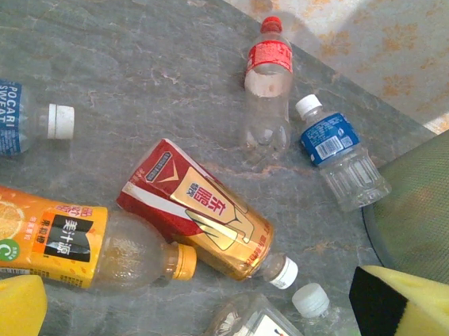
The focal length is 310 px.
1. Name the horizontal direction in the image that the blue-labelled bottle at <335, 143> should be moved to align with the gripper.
left
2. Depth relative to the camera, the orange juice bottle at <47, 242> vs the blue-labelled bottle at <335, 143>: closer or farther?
closer
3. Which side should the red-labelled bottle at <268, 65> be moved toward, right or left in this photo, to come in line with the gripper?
left
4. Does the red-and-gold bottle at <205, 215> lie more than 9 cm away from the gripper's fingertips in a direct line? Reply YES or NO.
YES
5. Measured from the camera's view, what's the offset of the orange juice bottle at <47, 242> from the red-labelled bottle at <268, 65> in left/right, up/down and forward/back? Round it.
20 cm left, then 18 cm down, then 19 cm back
